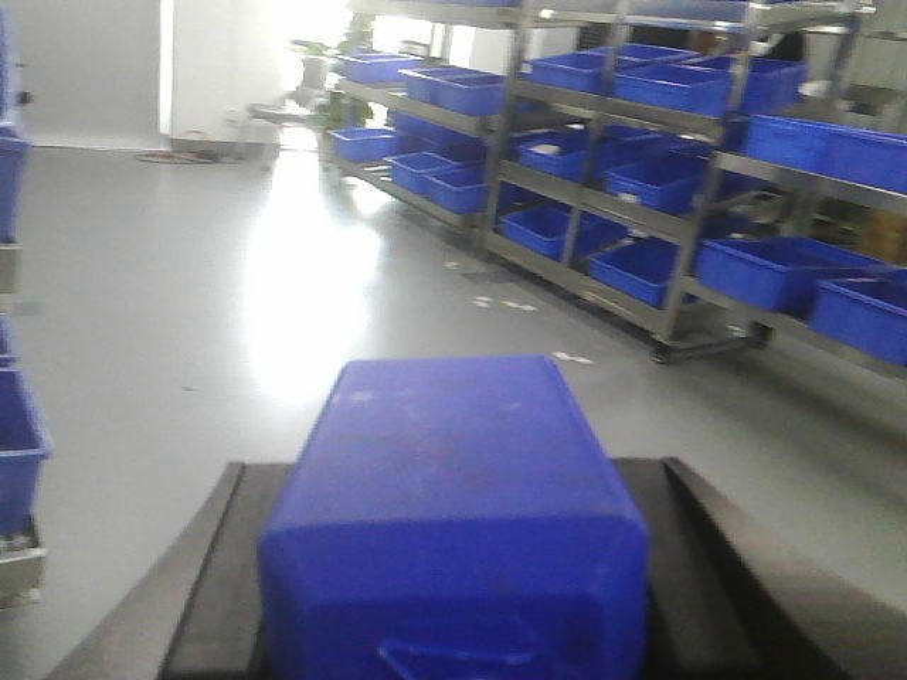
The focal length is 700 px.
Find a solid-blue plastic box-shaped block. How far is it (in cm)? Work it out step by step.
Pixel: (455, 531)
Edges: (269, 518), (641, 518)
Size in pixels = 641 - 269 = 372 px
Actual size ≈ 4.0 cm
Distance from the camera = focal length · actual size / size in pixels = 700 · 4.0 / 372 = 7.5 cm
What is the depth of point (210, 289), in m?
2.839
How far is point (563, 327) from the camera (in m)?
2.860
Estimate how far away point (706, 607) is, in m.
0.082
